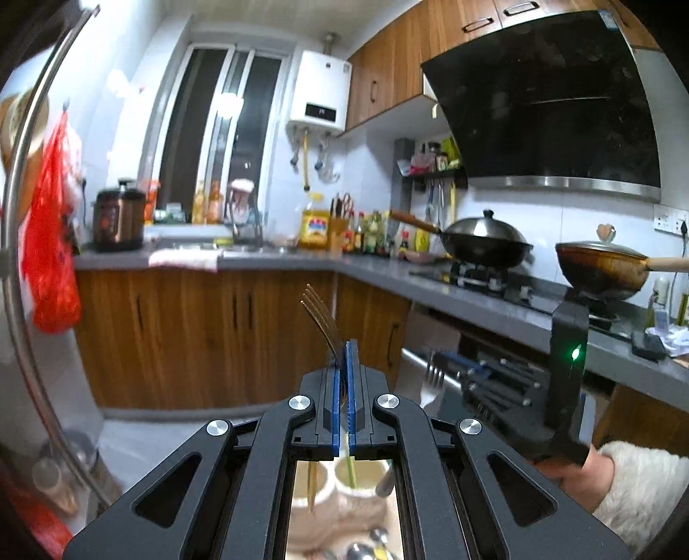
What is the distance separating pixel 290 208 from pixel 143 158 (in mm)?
961

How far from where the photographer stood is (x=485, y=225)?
0.746 metres

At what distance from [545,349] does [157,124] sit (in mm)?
2010

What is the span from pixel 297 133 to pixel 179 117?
0.808m

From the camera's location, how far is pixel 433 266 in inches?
48.04

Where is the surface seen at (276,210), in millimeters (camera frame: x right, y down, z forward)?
(-409, -443, 1500)

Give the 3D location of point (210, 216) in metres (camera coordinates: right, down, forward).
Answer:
(-0.783, -0.397, 1.369)

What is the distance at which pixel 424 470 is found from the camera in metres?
0.050

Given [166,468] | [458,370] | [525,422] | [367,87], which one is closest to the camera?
[166,468]

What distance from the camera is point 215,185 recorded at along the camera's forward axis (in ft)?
4.593

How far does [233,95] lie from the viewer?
52.00 inches

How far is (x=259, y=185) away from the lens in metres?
1.576

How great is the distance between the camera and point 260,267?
0.969 metres

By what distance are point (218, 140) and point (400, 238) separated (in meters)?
1.294

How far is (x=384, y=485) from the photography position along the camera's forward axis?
0.841ft

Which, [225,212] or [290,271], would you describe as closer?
[290,271]

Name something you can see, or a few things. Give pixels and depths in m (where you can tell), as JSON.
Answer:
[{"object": "gold fork", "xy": [320, 315]}, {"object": "white two-pot ceramic holder", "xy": [327, 489], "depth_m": 0.217}, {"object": "silver fork", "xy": [433, 377], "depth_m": 0.251}]

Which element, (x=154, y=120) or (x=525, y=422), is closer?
(x=525, y=422)
